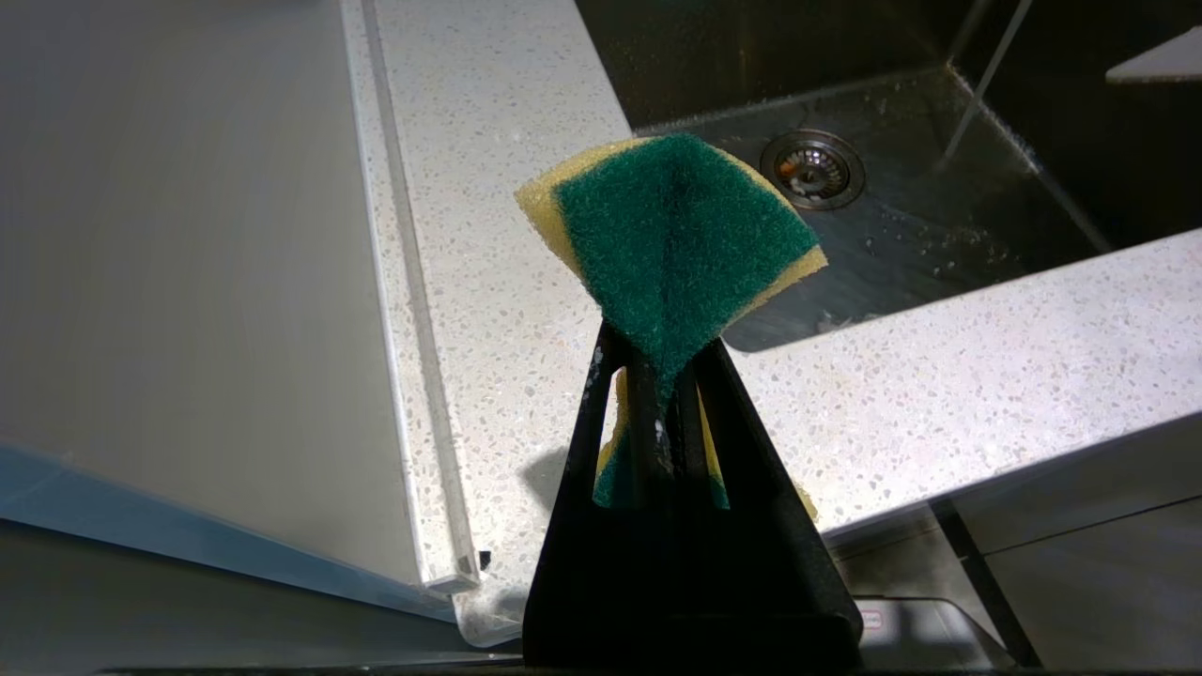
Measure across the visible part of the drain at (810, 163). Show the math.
Actual span ≈ 11.2 cm
Endpoints: (783, 135), (848, 202)
Apparent span = √((848 − 783)² + (202 − 135)²) = 93 px
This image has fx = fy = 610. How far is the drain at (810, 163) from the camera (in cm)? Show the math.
Distance from the camera = focal length × actual span ÷ apparent span = 610 × 11.2 ÷ 93 = 73.5 cm
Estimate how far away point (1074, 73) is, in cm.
62.9
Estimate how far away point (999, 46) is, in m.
0.702
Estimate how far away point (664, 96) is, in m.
0.687
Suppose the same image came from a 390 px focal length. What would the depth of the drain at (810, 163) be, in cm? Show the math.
Distance from the camera = focal length × actual span ÷ apparent span = 390 × 11.2 ÷ 93 = 47.0 cm
